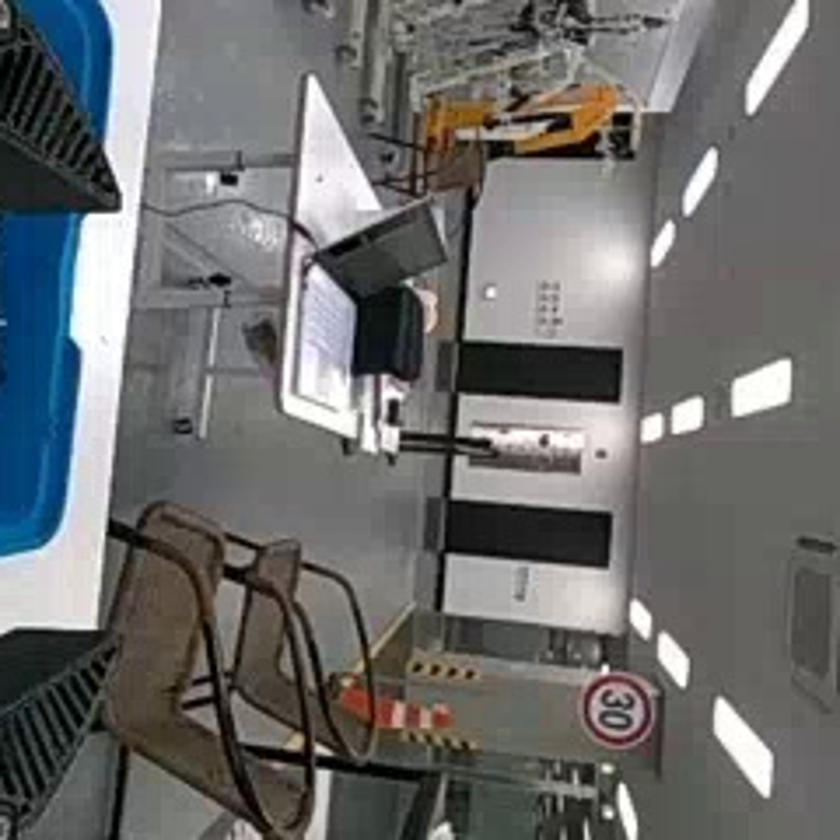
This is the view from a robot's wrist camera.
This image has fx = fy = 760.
[INFO] width (the round red-rimmed sign): 0.46 metres
